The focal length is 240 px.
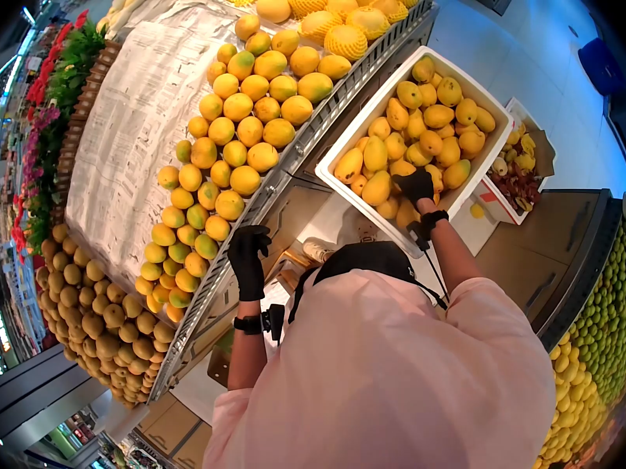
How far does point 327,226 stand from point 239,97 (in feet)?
3.728

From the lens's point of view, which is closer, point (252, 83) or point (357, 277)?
point (357, 277)

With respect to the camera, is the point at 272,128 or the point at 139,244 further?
the point at 139,244

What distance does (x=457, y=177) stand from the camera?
56.5cm

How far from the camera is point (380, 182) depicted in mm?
645

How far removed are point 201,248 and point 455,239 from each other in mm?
582

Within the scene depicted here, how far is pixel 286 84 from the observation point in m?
0.453

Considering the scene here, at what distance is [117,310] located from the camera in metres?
0.601

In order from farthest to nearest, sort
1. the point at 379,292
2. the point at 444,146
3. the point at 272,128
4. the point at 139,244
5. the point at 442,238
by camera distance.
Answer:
the point at 139,244, the point at 444,146, the point at 272,128, the point at 442,238, the point at 379,292

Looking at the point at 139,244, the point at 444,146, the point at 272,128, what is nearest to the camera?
the point at 272,128

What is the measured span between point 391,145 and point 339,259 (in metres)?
0.361

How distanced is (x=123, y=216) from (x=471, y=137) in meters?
1.096

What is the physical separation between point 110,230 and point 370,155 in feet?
3.015

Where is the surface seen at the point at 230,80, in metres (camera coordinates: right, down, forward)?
(-0.182, -0.349, 0.442)

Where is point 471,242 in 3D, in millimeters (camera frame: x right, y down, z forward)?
(1016, 37, 1313)

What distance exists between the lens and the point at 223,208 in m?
0.536

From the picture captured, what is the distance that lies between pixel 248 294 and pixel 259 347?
110mm

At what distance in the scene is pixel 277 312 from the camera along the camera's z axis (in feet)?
1.500

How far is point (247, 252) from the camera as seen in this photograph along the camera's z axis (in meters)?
0.421

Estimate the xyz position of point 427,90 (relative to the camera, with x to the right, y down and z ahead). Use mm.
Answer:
(326, -415, 544)

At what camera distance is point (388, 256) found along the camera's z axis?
517 mm

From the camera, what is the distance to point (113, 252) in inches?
26.59
